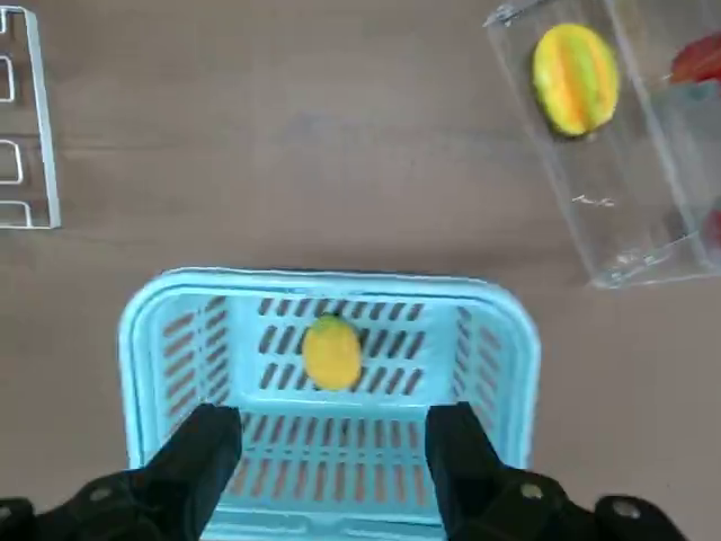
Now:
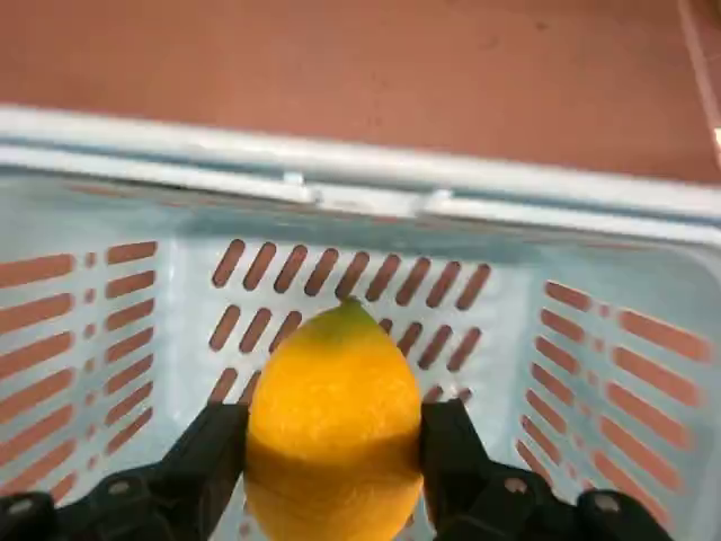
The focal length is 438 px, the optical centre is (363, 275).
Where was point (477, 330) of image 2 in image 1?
[422, 332]
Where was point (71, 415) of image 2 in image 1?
[195, 392]
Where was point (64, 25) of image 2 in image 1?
[165, 171]
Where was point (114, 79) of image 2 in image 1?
[193, 198]
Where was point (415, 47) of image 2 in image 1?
[368, 165]
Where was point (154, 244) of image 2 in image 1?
[224, 296]
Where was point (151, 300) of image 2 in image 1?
[224, 326]
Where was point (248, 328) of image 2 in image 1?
[282, 338]
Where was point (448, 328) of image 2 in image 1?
[404, 332]
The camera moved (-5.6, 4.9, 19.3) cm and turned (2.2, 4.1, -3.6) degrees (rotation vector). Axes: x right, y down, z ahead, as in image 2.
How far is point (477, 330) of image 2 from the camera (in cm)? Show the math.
Match in image 1: (422, 332)
Lens distortion: small
Corrected for the turn = (422, 332) rotated by (-2.2, -4.1, 3.6) degrees = (386, 351)
Disparity in x = 386 − 477 = -91 px
Pixels from centre = 386 − 363 = 23 px
Depth = (focal length × move right − pixels from centre × move ahead) ÷ disparity = (438 × (-5.6) − 23 × 19.3) ÷ (-91) = (-2452.8 − 443.9) ÷ (-91) = -2896.7 ÷ (-91) = 31.8 cm
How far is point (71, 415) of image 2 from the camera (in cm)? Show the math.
Match in image 1: (195, 392)
Lens distortion: small
Corrected for the turn = (195, 392) rotated by (-2.2, -4.1, 3.6) degrees = (148, 402)
Disparity in x = 148 − 71 = 77 px
Pixels from centre = 148 − 363 = -215 px
Depth = (focal length × move right − pixels from centre × move ahead) ÷ disparity = (438 × (-5.6) − (-215) × 19.3) ÷ 77 = (-2452.8 − (-4149.5)) ÷ 77 = 1696.7 ÷ 77 = 22.0 cm
